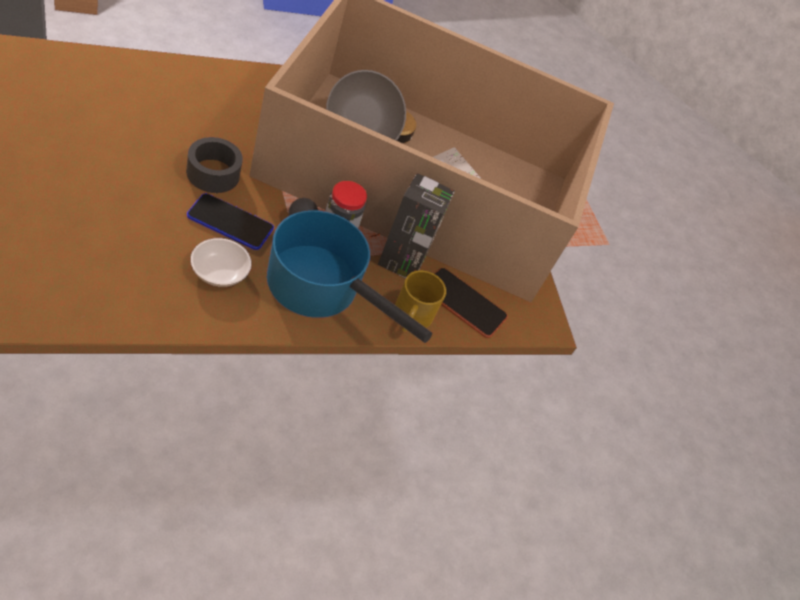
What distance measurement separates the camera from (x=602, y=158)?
138.88 inches

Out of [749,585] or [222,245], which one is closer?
[222,245]

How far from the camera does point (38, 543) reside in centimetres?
204.5

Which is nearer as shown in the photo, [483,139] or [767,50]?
[483,139]

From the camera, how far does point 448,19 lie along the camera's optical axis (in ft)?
12.625

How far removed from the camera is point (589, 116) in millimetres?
1789

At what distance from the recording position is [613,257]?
10.440ft

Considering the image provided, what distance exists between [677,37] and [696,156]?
56.5 cm

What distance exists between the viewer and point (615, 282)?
3104 mm

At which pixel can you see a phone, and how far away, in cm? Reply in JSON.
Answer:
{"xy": [230, 221], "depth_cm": 158.4}

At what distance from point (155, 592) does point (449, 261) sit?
1094mm

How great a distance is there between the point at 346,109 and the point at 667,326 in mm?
1717

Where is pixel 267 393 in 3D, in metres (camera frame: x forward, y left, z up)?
(2.453, 0.377, -0.266)

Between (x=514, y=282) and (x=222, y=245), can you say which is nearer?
(x=222, y=245)

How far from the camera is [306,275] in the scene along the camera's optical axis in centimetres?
155.9

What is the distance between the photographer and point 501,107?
184.2 cm

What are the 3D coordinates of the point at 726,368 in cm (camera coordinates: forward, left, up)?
(298.9, -113.3, -23.8)

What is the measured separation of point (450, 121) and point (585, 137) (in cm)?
29.8

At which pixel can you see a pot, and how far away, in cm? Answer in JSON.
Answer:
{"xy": [329, 262], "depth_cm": 159.2}
